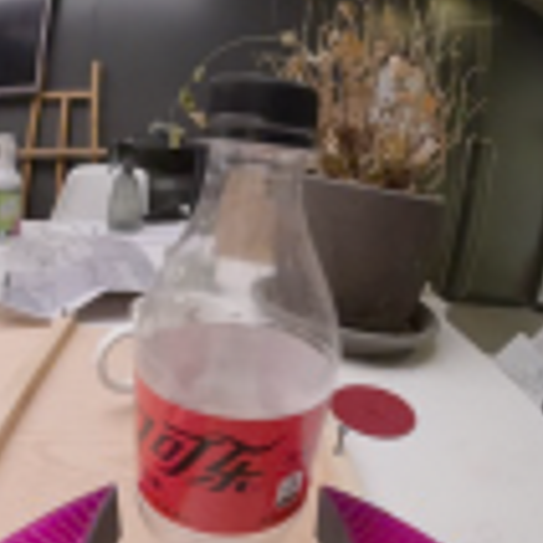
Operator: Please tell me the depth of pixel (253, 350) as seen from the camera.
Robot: Approximately 0.109 m
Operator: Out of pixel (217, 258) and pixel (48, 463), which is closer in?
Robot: Pixel (217, 258)
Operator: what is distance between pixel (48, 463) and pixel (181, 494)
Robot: Approximately 0.217 m
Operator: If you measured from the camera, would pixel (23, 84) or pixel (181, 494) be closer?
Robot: Pixel (181, 494)
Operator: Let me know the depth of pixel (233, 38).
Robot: Approximately 2.325 m
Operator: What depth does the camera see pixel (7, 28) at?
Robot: Approximately 1.906 m
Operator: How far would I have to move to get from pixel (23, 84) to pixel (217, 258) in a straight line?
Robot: Approximately 2.572 m
